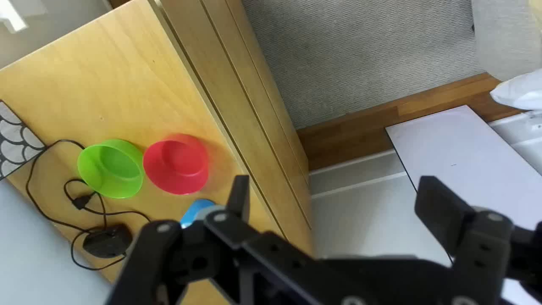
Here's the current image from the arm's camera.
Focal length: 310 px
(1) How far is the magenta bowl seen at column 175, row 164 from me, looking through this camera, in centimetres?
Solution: 60.4 centimetres
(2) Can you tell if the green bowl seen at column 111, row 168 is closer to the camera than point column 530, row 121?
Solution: yes
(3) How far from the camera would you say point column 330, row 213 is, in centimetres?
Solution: 124.6 centimetres
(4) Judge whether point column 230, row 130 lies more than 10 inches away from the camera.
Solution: yes
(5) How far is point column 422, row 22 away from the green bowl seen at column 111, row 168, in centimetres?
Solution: 113.8 centimetres
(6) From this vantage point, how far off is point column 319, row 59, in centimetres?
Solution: 123.9 centimetres
